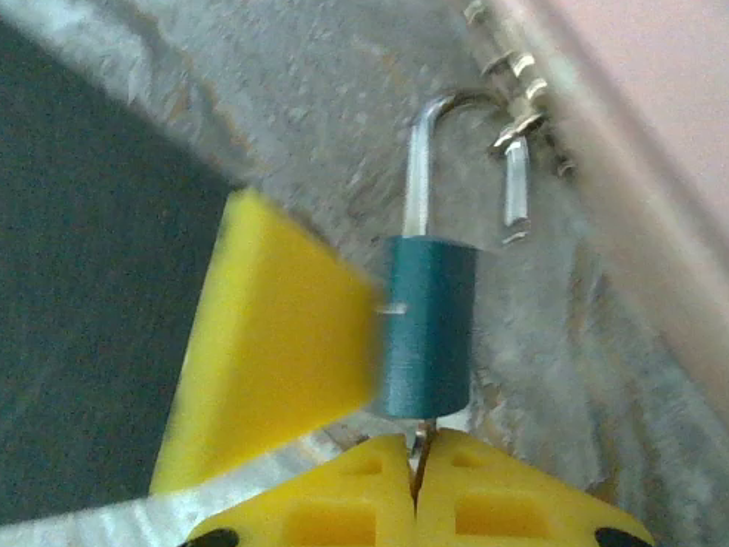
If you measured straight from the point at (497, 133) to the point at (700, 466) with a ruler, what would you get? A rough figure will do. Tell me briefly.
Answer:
Approximately 9 cm.
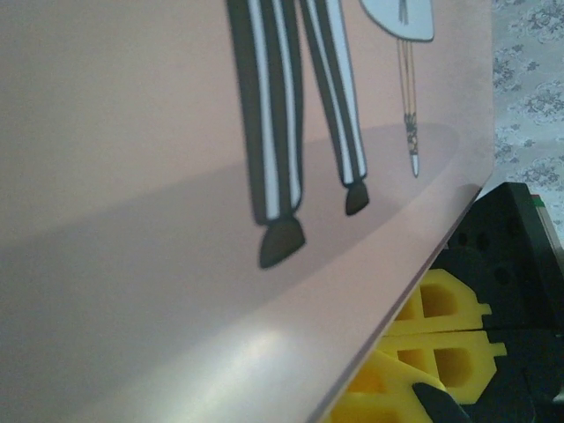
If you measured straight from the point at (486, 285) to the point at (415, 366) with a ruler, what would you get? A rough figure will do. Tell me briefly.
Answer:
Approximately 3 cm.
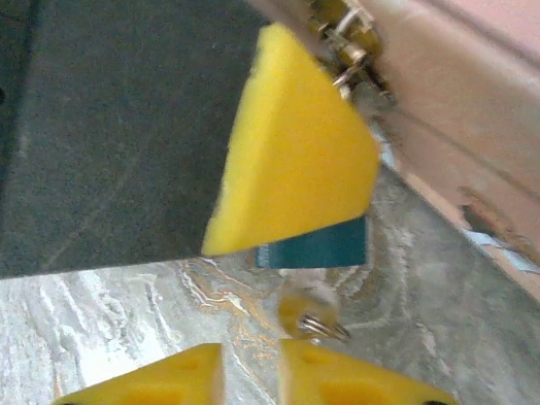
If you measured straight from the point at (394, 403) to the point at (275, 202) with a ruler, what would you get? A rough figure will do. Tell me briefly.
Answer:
Approximately 4 cm.
